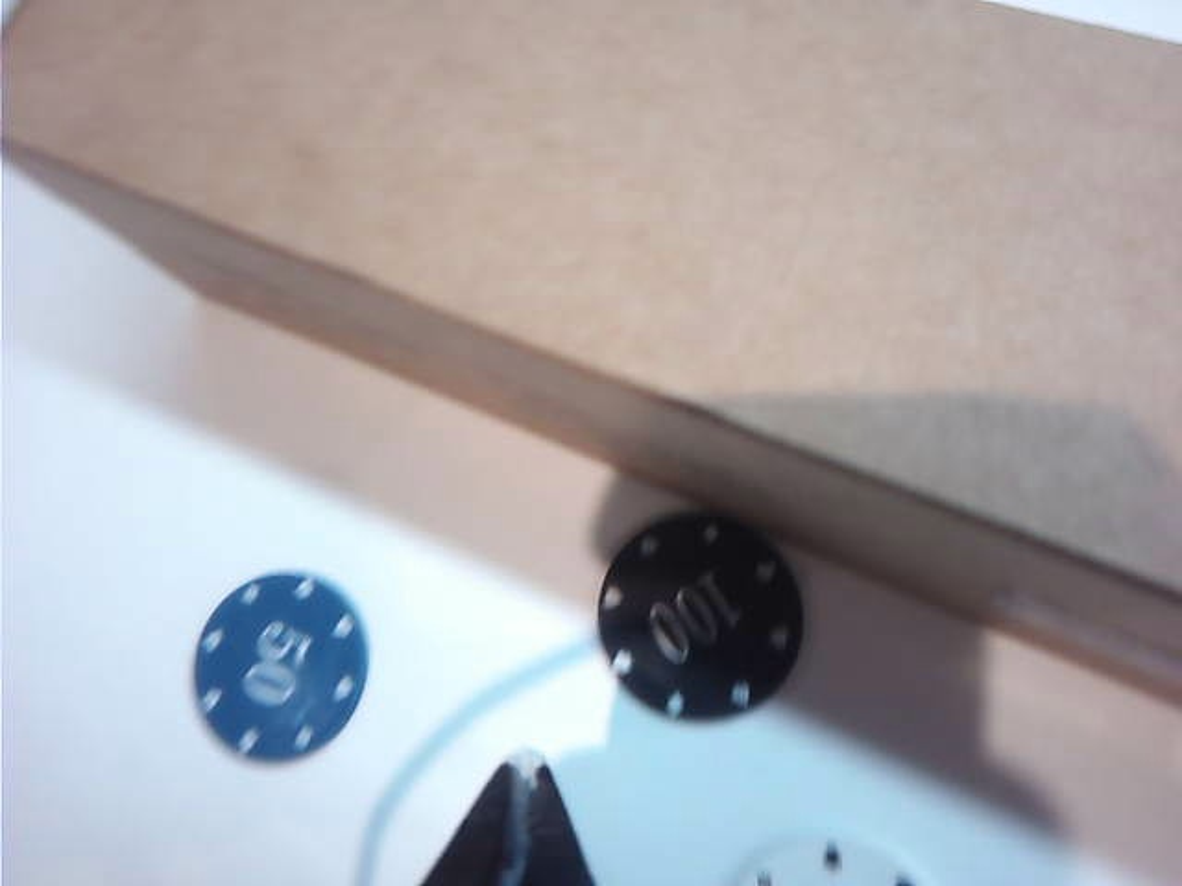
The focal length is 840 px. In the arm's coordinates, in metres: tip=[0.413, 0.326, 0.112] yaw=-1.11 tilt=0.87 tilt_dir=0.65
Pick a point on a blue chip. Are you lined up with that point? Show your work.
Blue chip: at (281, 665)
Going straight down, the gripper lands at: (632, 742)
Offset right in the image ≈ -0.074 m
Offset up in the image ≈ 0.012 m
Image right, in the arm's axes = (cos(yaw), sin(yaw)) = (cos(-1.11), sin(-1.11)) = (0.445, -0.896)
Image up, in the arm's axes = (-sin(yaw), cos(yaw)) = (0.896, 0.445)
Move = offset right × image right + offset up × image up = -0.074 × (0.445, -0.896) + 0.012 × (0.896, 0.445) = (-0.022, 0.072) m
Goal = tip + move = (0.413, 0.326) + (-0.022, 0.072) = (0.391, 0.398) m
Length of the move = √((-0.022)² + 0.072²) = 0.075 m
Lined up (within 0.02 m)? 0.075 ≥ 0.02, so no
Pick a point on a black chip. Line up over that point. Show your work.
Black chip: at (699, 598)
Going straight down, the gripper lands at: (632, 742)
Offset right in the image ≈ 0.013 m
Offset up in the image ≈ 0.026 m
Image right, in the arm's axes = (cos(yaw), sin(yaw)) = (cos(-1.11), sin(-1.11)) = (0.445, -0.896)
Image up, in the arm's axes = (-sin(yaw), cos(yaw)) = (0.896, 0.445)
Move = offset right × image right + offset up × image up = 0.013 × (0.445, -0.896) + 0.026 × (0.896, 0.445) = (0.029, 0.000) m
Goal = tip + move = (0.413, 0.326) + (0.029, 0.000) = (0.442, 0.326) m
Length of the move = √(0.029² + 0.000²) = 0.029 m
Already lined up (within 0.02 m)? 0.029 ≥ 0.02, so no
